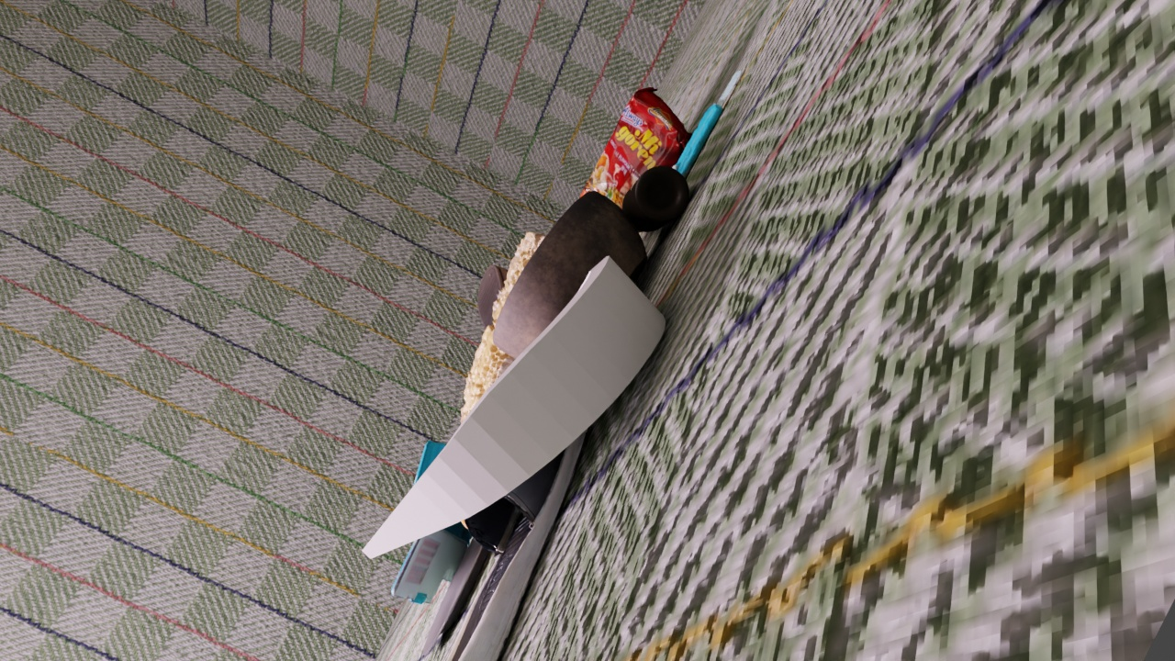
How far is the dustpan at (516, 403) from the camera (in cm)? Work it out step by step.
Edge pixels: (621, 268), (371, 558)
Actual size ≈ 26.1 cm
Size in pixels = sqrt((621 - 371)^2 + (558 - 268)^2) = 383 px
Focal length ≈ 840 px
Distance from the camera = focal length * actual size / size in pixels = 840 * 26.1 / 383 = 57.2 cm
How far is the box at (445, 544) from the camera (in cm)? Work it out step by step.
Edge pixels: (444, 443), (411, 601)
Actual size ≈ 20.0 cm
Size in pixels = sqrt((444 - 411)^2 + (601 - 443)^2) = 161 px
Distance from the camera = focal length * actual size / size in pixels = 840 * 20.0 / 161 = 104.3 cm
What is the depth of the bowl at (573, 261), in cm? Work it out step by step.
Edge pixels: (494, 337), (638, 233)
Actual size ≈ 15.6 cm
Size in pixels = sqrt((638 - 494)^2 + (337 - 233)^2) = 178 px
Distance from the camera = focal length * actual size / size in pixels = 840 * 15.6 / 178 = 73.6 cm
